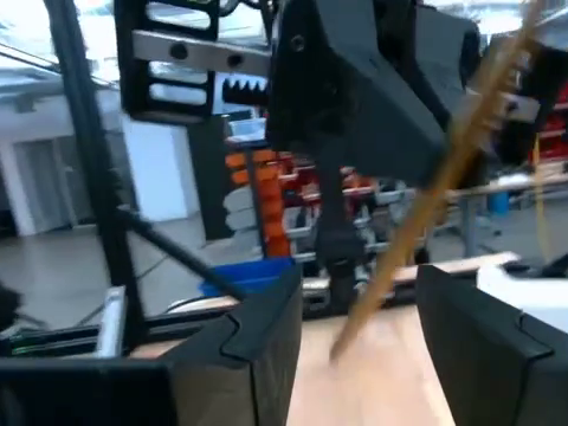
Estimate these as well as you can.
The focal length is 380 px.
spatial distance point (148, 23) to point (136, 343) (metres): 0.606
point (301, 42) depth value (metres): 0.137
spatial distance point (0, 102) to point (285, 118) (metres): 5.548
